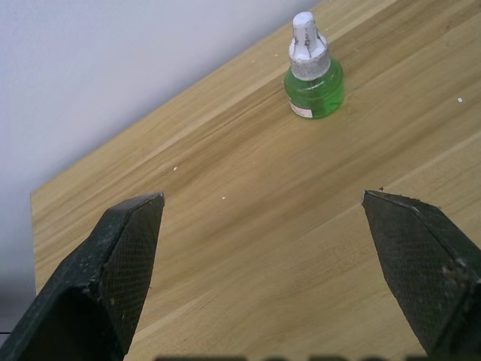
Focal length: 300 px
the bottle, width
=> 35 millimetres.
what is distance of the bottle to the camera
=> 220 millimetres.
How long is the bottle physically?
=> 77 millimetres.
